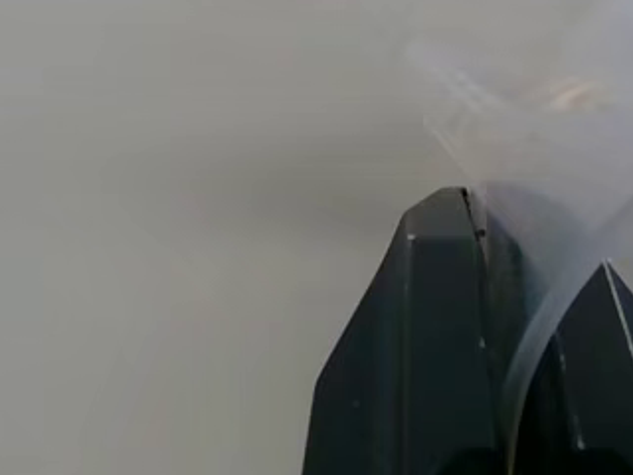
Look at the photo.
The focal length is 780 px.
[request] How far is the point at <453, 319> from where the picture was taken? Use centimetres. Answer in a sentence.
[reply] Seen from the camera, the point at <453, 319> lies at a depth of 6.5 cm.
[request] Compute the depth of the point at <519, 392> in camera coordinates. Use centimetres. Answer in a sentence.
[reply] From the viewpoint of this photo, the point at <519, 392> is 6.4 cm away.
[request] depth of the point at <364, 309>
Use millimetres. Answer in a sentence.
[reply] Measured from the camera, the point at <364, 309> is 71 mm away.
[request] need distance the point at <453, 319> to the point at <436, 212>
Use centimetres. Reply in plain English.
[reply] Straight-line distance, the point at <453, 319> to the point at <436, 212>: 1.9 cm.
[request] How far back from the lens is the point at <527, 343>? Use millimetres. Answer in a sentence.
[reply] The z-distance from the camera to the point at <527, 343> is 65 mm.
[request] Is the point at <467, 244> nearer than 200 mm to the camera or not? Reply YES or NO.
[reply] YES.
